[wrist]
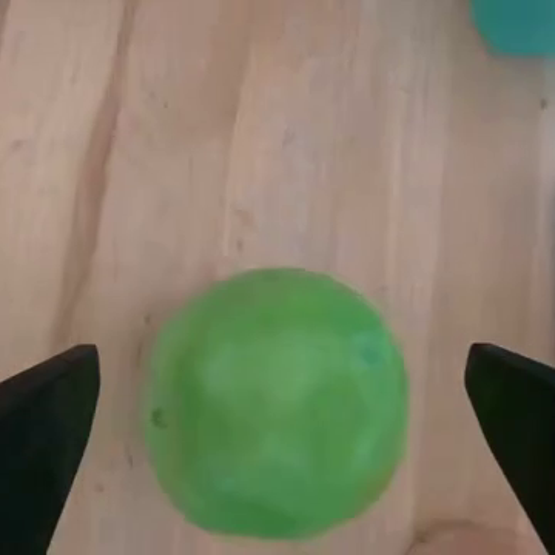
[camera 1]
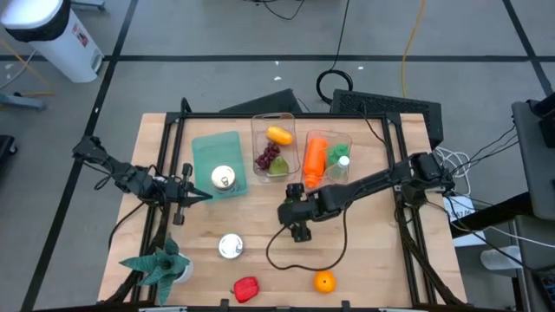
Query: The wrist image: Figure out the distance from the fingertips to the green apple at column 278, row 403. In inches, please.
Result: 0.5 inches
